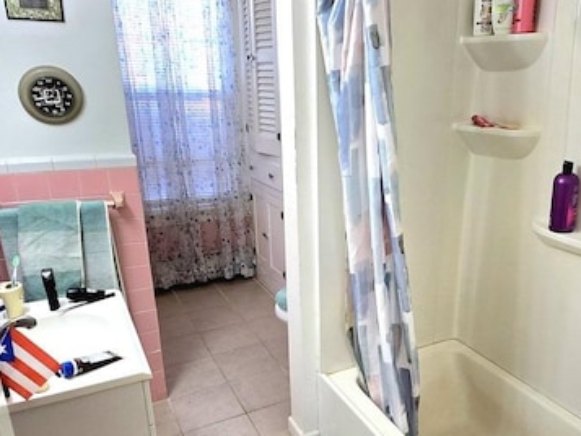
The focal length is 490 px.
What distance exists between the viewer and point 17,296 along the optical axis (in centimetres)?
179

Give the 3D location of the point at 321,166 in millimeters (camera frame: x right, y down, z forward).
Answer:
(118, -178, 1789)

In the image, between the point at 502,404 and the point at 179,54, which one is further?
the point at 179,54

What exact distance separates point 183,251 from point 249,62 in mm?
1444

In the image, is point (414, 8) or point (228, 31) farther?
point (228, 31)

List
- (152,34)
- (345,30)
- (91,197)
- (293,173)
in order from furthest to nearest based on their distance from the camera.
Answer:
(152,34) → (91,197) → (293,173) → (345,30)

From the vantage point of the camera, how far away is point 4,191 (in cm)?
211

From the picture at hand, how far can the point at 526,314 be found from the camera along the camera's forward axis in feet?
5.87

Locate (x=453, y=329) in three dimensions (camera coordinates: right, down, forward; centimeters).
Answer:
(76, 52, 218)

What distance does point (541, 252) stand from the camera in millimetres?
1719

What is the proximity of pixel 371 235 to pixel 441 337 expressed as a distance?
840 mm

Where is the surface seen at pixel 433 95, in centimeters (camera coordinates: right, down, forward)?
(55, -46, 188)

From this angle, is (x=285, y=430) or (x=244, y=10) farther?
(x=244, y=10)

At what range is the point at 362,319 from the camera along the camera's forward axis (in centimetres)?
174

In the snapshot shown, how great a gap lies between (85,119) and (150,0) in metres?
1.54

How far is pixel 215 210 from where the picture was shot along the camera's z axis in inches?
152

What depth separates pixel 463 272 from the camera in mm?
2095

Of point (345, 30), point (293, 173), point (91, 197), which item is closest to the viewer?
point (345, 30)

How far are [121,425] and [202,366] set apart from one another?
4.97 feet

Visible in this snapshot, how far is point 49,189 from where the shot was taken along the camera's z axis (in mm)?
2165

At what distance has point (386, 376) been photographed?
5.57 feet

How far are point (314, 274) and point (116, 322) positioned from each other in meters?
0.72

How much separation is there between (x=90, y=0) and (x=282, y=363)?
1944 mm
